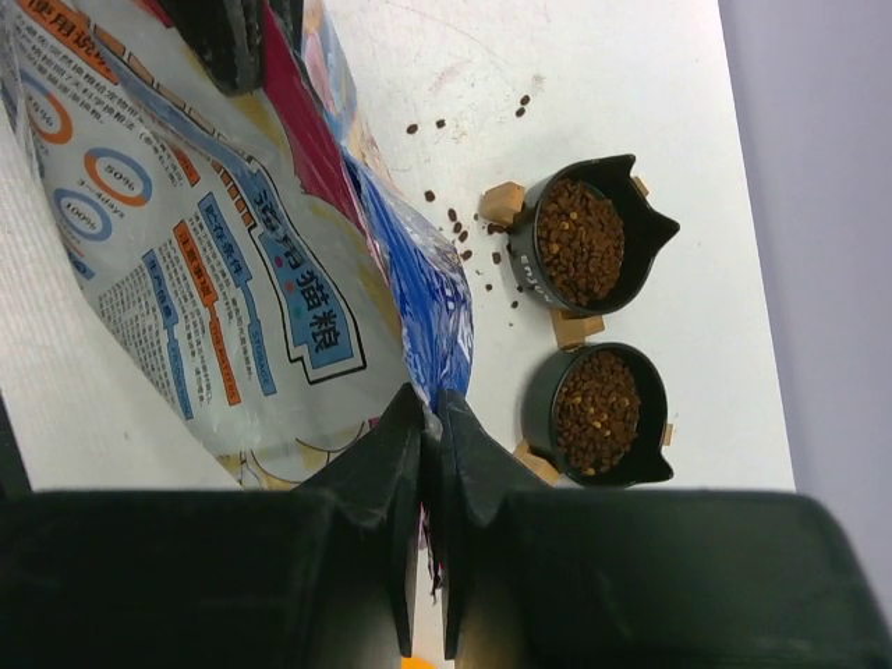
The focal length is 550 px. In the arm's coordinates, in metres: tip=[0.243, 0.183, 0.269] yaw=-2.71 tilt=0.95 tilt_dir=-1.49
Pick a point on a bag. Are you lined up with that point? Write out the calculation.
Bag: at (209, 265)
Spot straight below the gripper: (273, 356)
Gap right in the picture ≈ -0.054 m
Gap up in the picture ≈ 0.041 m
Picture right, in the arm's axes = (cos(yaw), sin(yaw)) = (cos(-2.71), sin(-2.71)) = (-0.908, -0.418)
Picture up, in the arm's axes = (-sin(yaw), cos(yaw)) = (0.418, -0.908)
Move = gap right × picture right + gap up × picture up = -0.054 × (-0.908, -0.418) + 0.041 × (0.418, -0.908) = (0.066, -0.015) m
Goal = tip + move = (0.243, 0.183) + (0.066, -0.015) = (0.309, 0.168) m
Distance to move = √(0.066² + (-0.015)²) = 0.068 m
Lined up (within 0.02 m)? 0.068 ≥ 0.02, so no
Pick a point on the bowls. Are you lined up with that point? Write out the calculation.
Bowls: at (586, 240)
Spot straight below the gripper: (273, 356)
Gap right in the picture ≈ 0.234 m
Gap up in the picture ≈ 0.093 m
Picture right, in the arm's axes = (cos(yaw), sin(yaw)) = (cos(-2.71), sin(-2.71)) = (-0.908, -0.418)
Picture up, in the arm's axes = (-sin(yaw), cos(yaw)) = (0.418, -0.908)
Move = gap right × picture right + gap up × picture up = 0.234 × (-0.908, -0.418) + 0.093 × (0.418, -0.908) = (-0.174, -0.182) m
Goal = tip + move = (0.243, 0.183) + (-0.174, -0.182) = (0.069, 0.001) m
Distance to move = √((-0.174)² + (-0.182)²) = 0.252 m
Lined up (within 0.02 m)? 0.252 ≥ 0.02, so no
